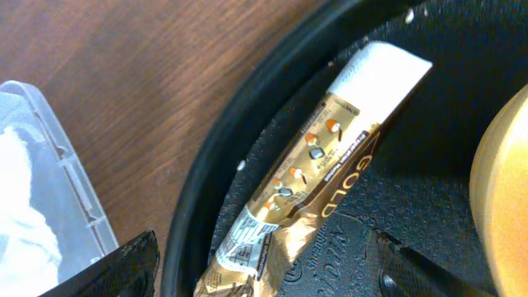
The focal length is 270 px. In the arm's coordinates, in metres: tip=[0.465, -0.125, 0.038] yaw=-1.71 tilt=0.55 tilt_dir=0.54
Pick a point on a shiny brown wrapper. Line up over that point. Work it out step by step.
Shiny brown wrapper: pixel (314, 177)
Spot straight below the gripper: (269, 236)
Error right in the image ≈ 0.017 m
Error up in the image ≈ 0.024 m
Image right, in the arm's axes = (cos(yaw), sin(yaw)) = (cos(-1.71), sin(-1.71)) = (-0.139, -0.990)
Image up, in the arm's axes = (-sin(yaw), cos(yaw)) = (0.990, -0.139)
Move = error right · image right + error up · image up = 0.017 · (-0.139, -0.990) + 0.024 · (0.990, -0.139) = (0.021, -0.020) m
New position = tip + move = (0.465, -0.125) + (0.021, -0.020) = (0.486, -0.145) m
Length of the move = √(0.021² + (-0.020)²) = 0.029 m
Already lined up (within 0.02 m)? 0.029 ≥ 0.02, so no
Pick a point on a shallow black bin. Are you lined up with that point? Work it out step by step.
Shallow black bin: pixel (407, 199)
Spot straight below the gripper: (269, 236)
Error right in the image ≈ 0.051 m
Error up in the image ≈ 0.011 m
Image right, in the arm's axes = (cos(yaw), sin(yaw)) = (cos(-1.71), sin(-1.71)) = (-0.139, -0.990)
Image up, in the arm's axes = (-sin(yaw), cos(yaw)) = (0.990, -0.139)
Move = error right · image right + error up · image up = 0.051 · (-0.139, -0.990) + 0.011 · (0.990, -0.139) = (0.004, -0.052) m
New position = tip + move = (0.465, -0.125) + (0.004, -0.052) = (0.469, -0.177) m
Length of the move = √(0.004² + (-0.052)²) = 0.052 m
Lined up (within 0.02 m)? 0.052 ≥ 0.02, so no
